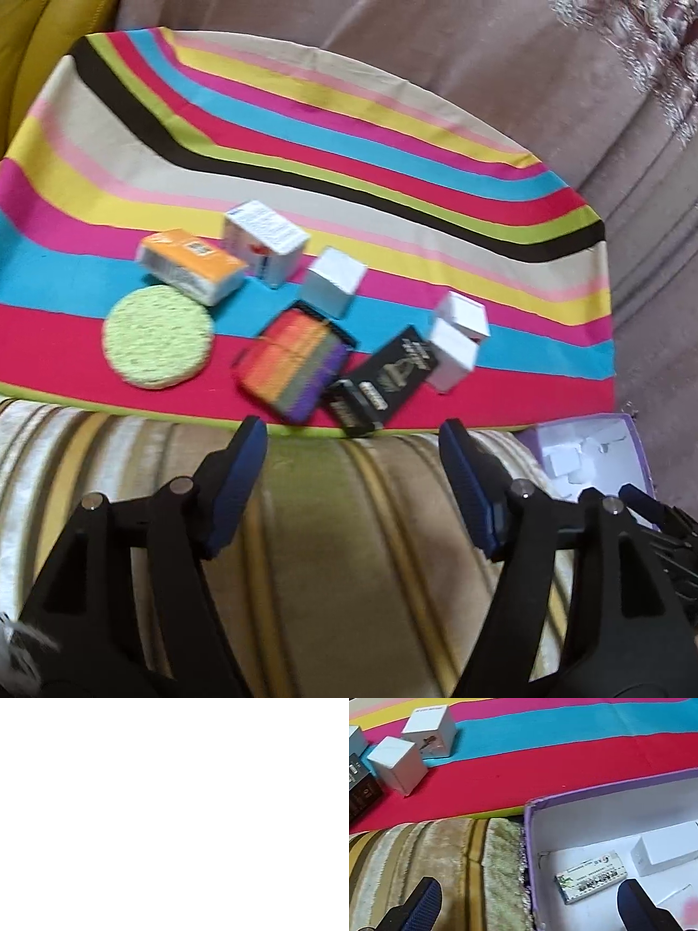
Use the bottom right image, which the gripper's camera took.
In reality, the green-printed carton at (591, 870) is 3.5 centimeters wide.
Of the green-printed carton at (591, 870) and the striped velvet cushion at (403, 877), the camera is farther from the green-printed carton.
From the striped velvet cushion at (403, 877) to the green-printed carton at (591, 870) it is 19.1 centimeters.
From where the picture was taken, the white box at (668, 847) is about 26.1 centimeters away.
